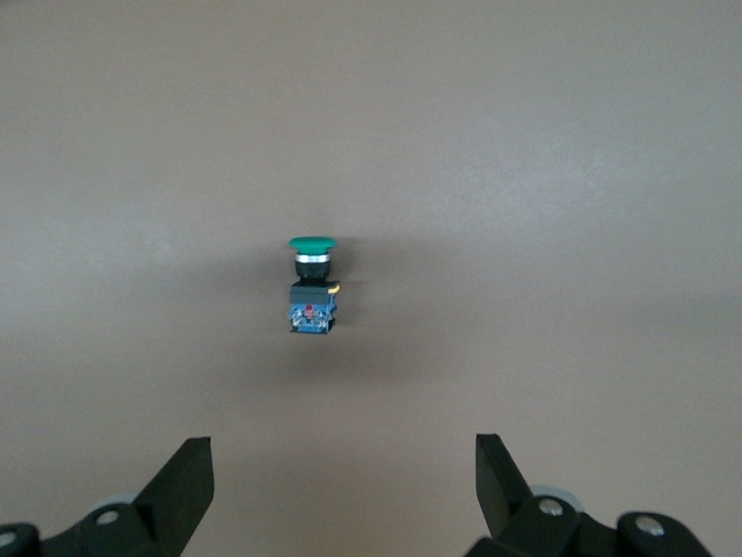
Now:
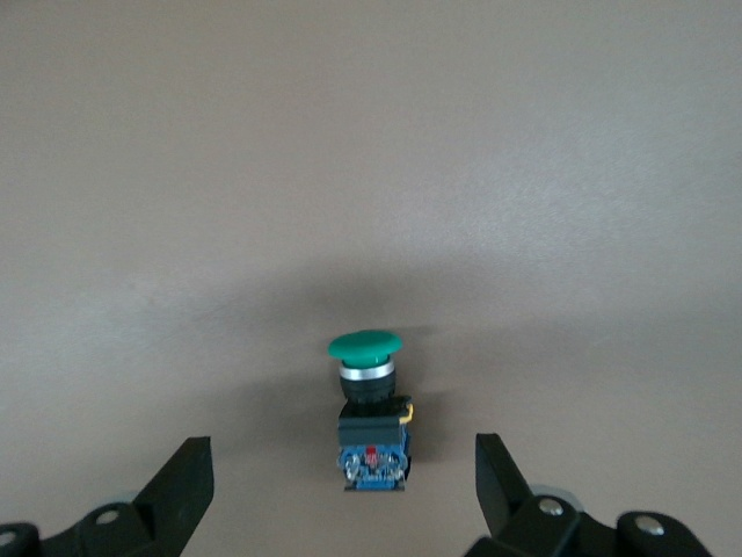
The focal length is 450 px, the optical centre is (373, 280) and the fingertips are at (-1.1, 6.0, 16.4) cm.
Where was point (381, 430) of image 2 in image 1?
[316, 295]
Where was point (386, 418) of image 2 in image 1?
[320, 288]
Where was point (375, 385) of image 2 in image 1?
[316, 267]
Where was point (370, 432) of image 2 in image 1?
[310, 296]
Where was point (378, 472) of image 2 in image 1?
[312, 322]
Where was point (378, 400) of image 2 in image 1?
[316, 277]
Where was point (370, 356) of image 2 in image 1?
[315, 248]
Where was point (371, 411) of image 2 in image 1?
[311, 283]
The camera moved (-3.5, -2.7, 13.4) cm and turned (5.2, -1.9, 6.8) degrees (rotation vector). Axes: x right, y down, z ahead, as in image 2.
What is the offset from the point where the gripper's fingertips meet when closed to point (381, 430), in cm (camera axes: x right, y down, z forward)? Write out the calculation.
Match in image 1: (316, 295)
Lens distortion: small
Corrected for the turn = (316, 295) rotated by (-5.2, 1.9, -6.8) degrees = (335, 342)
Parallax in y = 342 - 430 = -88 px
Pixels from centre = 342 - 280 = 62 px
Depth = (focal length * move down - pixels from centre * move ahead) / parallax = (450 * (-2.7) - 62 * 13.4) / (-88) = (-1215 - 830.8) / (-88) = -2045.8 / (-88) = 23.2 cm
Right of the camera = (x - centre x) * depth / focal length = (381 - 373) * 23.2 / 450 = 0.4 cm
Down from the camera = (y - centre y) * depth / focal length = (430 - 280) * 23.2 / 450 = 7.7 cm
From the fingertips = (right, down, depth) - fingertips = (0.4, 7.7, 23.2) - (-1.1, 6.0, 16.4) = (1.5, 1.7, 6.8) cm
Would closing now pinch that exact spot? no
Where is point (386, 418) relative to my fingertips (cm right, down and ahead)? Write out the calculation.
Match in image 1: (320, 288)
Lens distortion: small
Corrected for the turn = (320, 288) rotated by (-5.2, 1.9, -6.8) degrees = (339, 334)
Parallax in y = 334 - 418 = -84 px
Pixels from centre = 334 - 280 = 54 px
Depth = (focal length * move down - pixels from centre * move ahead) / parallax = (450 * (-2.7) - 54 * 13.4) / (-84) = (-1215 - 723.6) / (-84) = -1938.6 / (-84) = 23.1 cm
Right of the camera = (x - centre x) * depth / focal length = (386 - 373) * 23.1 / 450 = 0.7 cm
Down from the camera = (y - centre y) * depth / focal length = (418 - 280) * 23.1 / 450 = 7.1 cm
From the fingertips = (right, down, depth) - fingertips = (0.7, 7.1, 23.1) - (-1.1, 6.0, 16.4) = (1.8, 1.1, 6.7) cm
Would closing now pinch that exact spot? no
